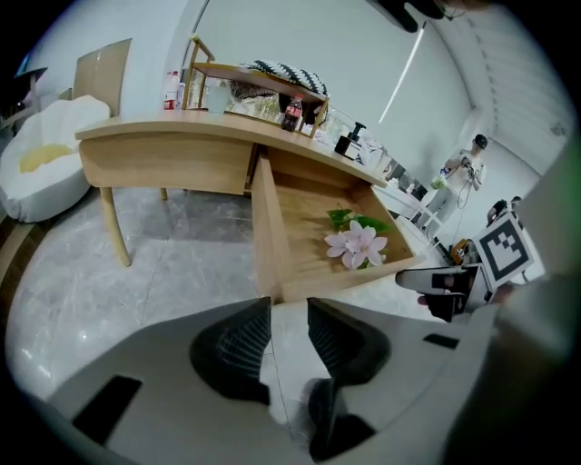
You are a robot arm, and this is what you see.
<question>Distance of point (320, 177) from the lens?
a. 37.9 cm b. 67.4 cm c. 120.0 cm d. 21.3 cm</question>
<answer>a</answer>
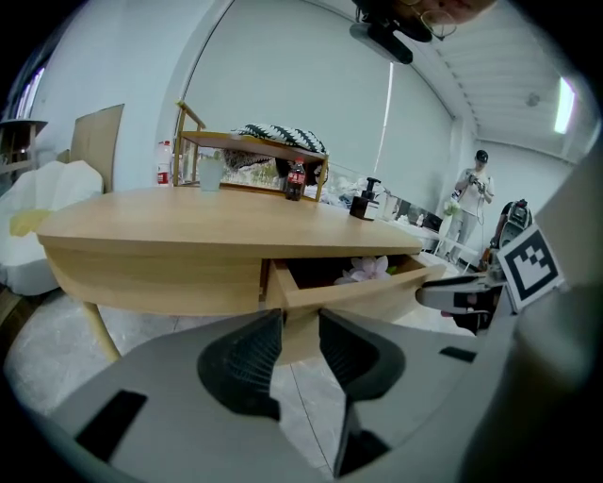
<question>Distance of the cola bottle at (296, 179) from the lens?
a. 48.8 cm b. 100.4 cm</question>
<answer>a</answer>
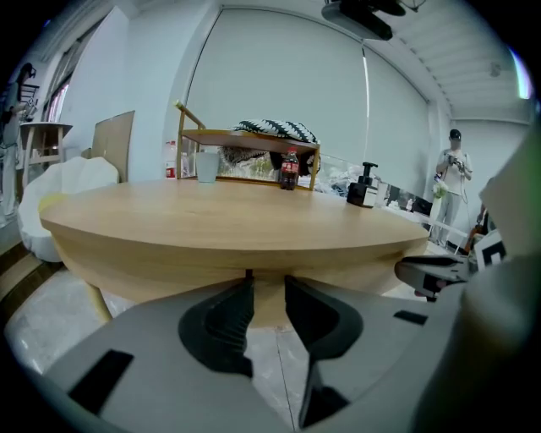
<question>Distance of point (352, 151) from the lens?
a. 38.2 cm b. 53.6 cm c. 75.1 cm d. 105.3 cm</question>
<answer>d</answer>
